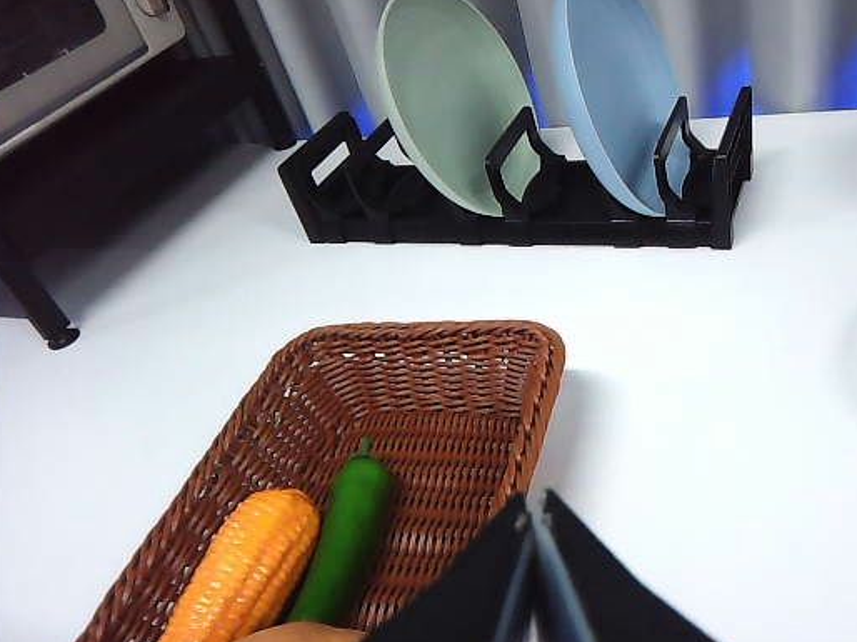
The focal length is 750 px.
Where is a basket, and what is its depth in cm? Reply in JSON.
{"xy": [452, 401], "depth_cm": 49.0}
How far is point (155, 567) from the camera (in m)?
0.384
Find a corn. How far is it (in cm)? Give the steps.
Position in the image: (252, 564)
Edges: (200, 564), (281, 610)
Size in the image = √((281 - 200)² + (610 - 564)²) = 93 px
True size ≈ 4.6 cm
Depth = focal length · true size / size in the image = 750 · 4.6 / 93 = 37.1 cm
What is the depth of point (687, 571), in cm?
39.0
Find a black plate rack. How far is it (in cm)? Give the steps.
Position in the image: (372, 200)
Edges: (515, 117), (515, 244)
Size in the image = 244 - 117 = 127 px
True size ≈ 11.2 cm
Depth = focal length · true size / size in the image = 750 · 11.2 / 127 = 66.1 cm
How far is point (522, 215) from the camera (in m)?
0.648
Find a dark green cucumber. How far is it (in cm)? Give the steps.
Position in the image: (352, 526)
Edges: (321, 527), (378, 546)
Size in the image = √((378 - 321)² + (546 - 527)²) = 60 px
True size ≈ 3.2 cm
Depth = focal length · true size / size in the image = 750 · 3.2 / 60 = 40.0 cm
